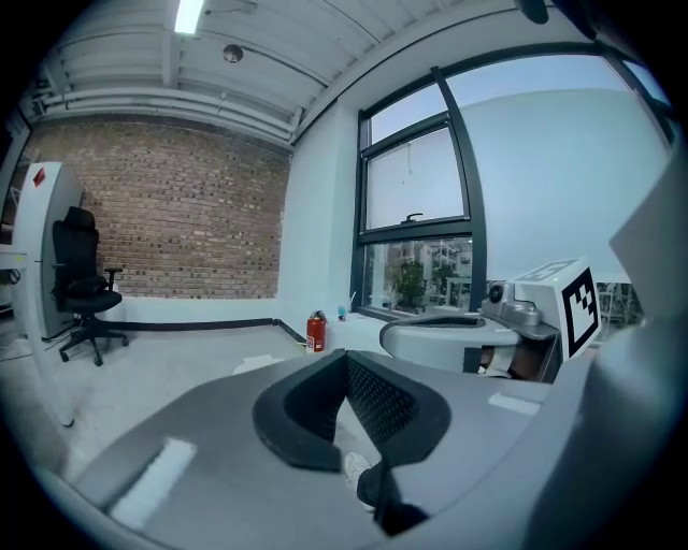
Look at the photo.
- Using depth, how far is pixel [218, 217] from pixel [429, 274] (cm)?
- 225 cm
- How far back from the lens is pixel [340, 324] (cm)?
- 113 cm
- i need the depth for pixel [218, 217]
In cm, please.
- 160 cm
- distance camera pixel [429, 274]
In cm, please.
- 104 cm
